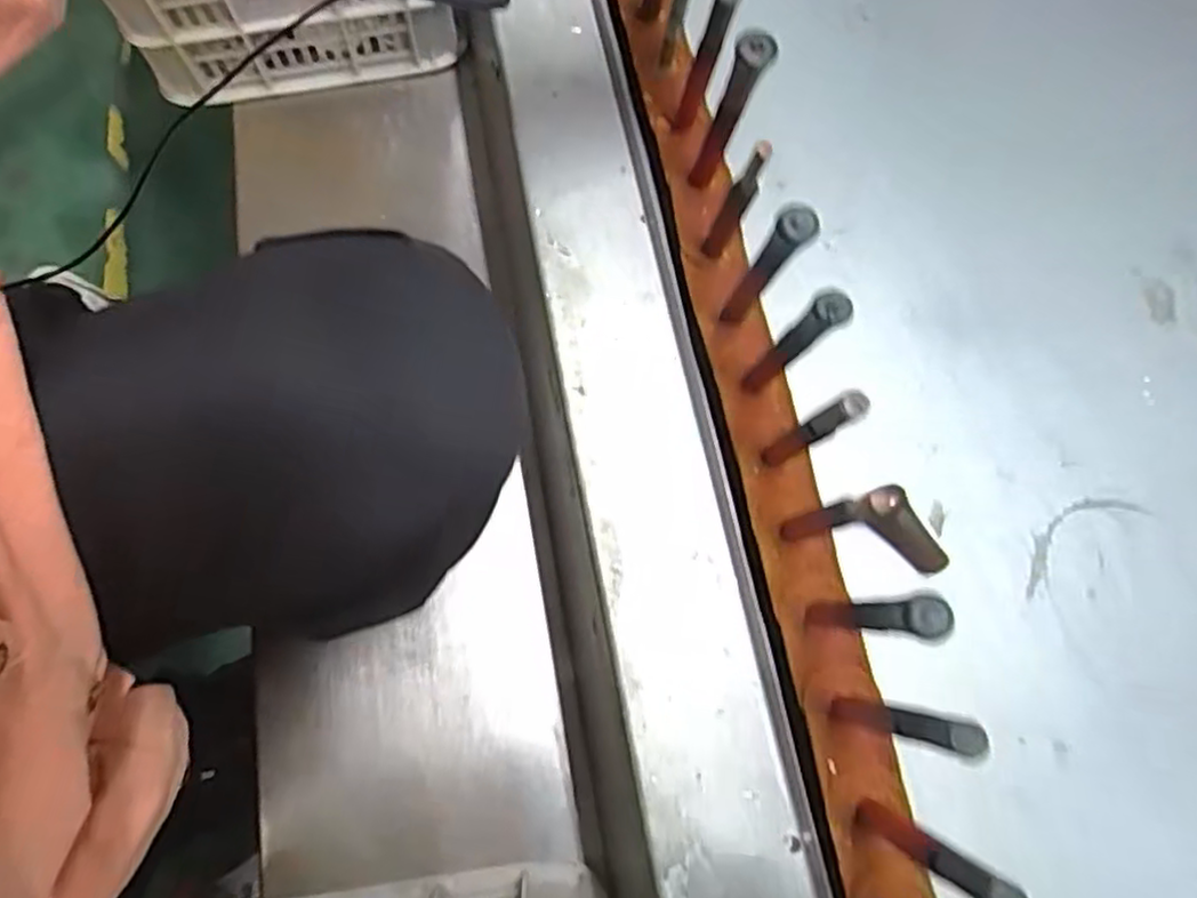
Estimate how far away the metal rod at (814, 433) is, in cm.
42.1
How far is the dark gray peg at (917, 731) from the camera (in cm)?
36.8
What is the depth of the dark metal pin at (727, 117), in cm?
48.8
